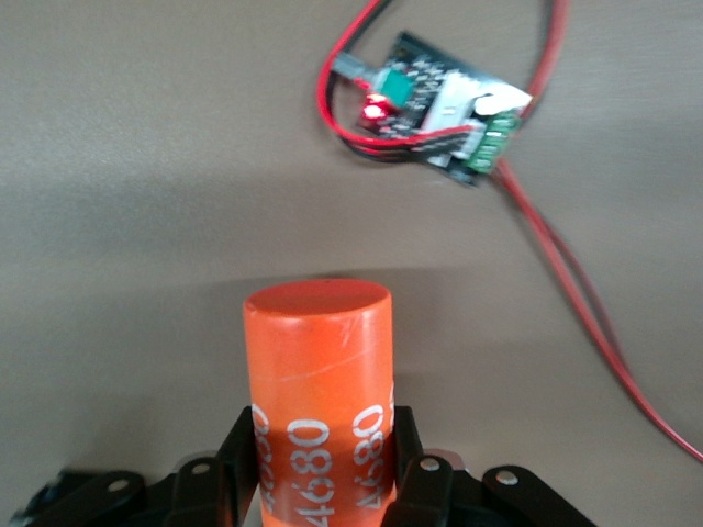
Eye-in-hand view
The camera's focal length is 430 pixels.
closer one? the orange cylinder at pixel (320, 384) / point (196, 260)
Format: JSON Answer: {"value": "orange cylinder at pixel (320, 384)"}
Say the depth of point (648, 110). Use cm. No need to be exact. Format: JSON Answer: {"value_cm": 15}
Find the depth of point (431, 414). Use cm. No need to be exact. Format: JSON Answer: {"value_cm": 18}
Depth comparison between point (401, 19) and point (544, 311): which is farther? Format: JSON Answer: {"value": "point (544, 311)"}
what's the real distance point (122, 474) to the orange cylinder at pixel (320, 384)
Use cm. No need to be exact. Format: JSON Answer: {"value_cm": 6}
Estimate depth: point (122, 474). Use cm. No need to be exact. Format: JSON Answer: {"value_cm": 11}
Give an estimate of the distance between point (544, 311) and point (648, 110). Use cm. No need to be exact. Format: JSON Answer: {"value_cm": 8}
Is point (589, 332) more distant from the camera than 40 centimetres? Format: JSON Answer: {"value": false}
